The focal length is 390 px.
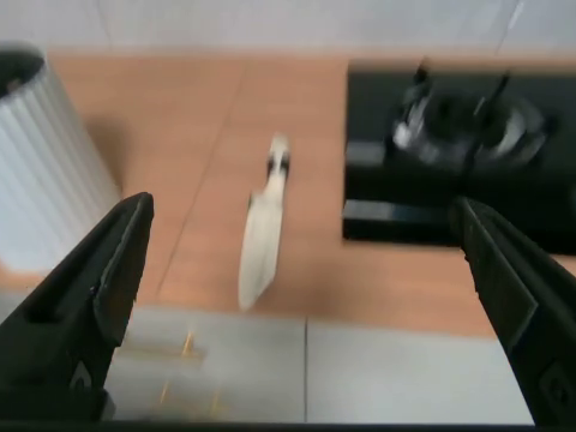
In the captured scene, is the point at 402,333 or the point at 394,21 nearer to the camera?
the point at 402,333

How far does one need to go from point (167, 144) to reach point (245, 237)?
0.225m

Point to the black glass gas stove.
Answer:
(469, 156)

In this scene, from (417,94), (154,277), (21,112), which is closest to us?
(21,112)

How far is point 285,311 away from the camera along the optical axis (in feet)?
1.296

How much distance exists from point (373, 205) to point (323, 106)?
0.743 feet

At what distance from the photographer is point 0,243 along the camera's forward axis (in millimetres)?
361

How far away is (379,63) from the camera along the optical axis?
0.725 metres

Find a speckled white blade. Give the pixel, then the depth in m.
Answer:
(262, 234), 0.444 m

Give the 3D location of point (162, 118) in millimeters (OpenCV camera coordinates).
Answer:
(-201, -156, 622)

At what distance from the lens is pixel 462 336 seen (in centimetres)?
38.0

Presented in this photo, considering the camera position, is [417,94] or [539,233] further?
[417,94]

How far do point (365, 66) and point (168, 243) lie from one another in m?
0.485

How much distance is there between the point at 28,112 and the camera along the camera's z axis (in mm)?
322

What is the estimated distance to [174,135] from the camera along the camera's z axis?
592 mm

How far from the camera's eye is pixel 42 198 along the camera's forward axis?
36.2cm

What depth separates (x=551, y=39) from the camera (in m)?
0.721

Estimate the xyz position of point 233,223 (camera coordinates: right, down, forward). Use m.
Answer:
(-0.066, 0.009, 0.472)

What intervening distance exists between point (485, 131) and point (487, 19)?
287 mm
